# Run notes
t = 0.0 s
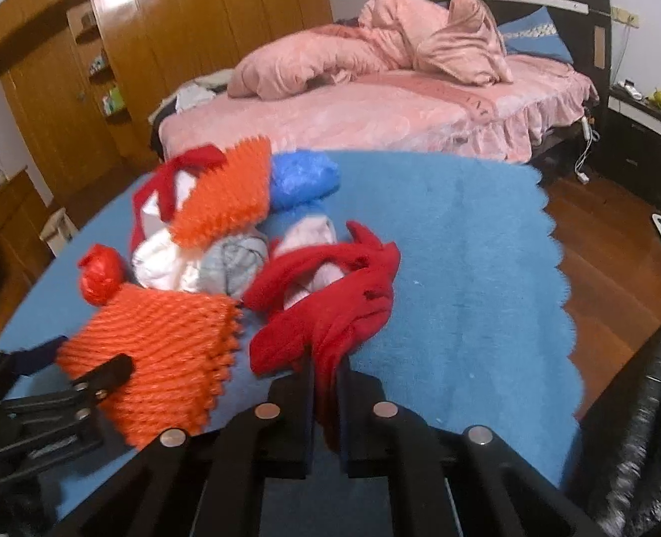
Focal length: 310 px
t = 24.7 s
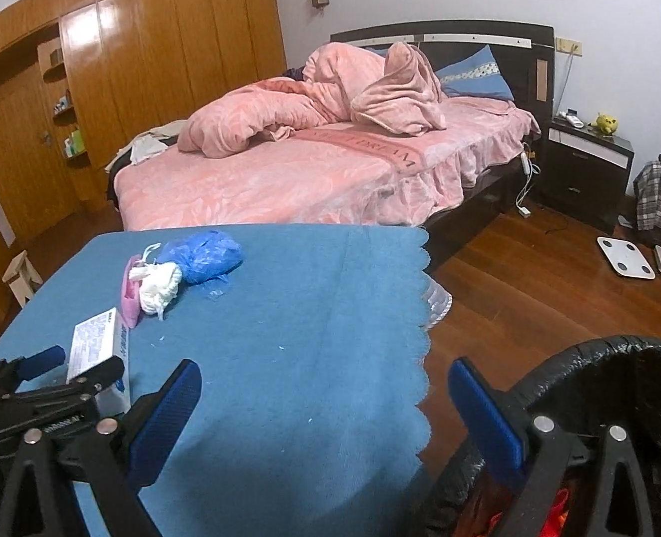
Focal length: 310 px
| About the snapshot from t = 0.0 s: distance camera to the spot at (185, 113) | 1.119 m |
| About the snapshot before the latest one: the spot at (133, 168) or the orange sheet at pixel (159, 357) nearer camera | the orange sheet at pixel (159, 357) |
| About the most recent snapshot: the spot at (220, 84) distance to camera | 2.614 m |
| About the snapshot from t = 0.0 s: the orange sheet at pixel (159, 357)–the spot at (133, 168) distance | 3.104 m |
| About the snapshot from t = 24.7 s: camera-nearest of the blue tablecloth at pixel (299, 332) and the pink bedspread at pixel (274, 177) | the blue tablecloth |
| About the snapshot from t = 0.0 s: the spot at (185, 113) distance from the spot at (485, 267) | 1.374 m |
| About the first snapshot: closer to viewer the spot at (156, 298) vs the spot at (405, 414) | the spot at (405, 414) |
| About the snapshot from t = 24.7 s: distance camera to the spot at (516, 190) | 1.313 m |
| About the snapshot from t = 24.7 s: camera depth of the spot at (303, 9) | 2.308 m |
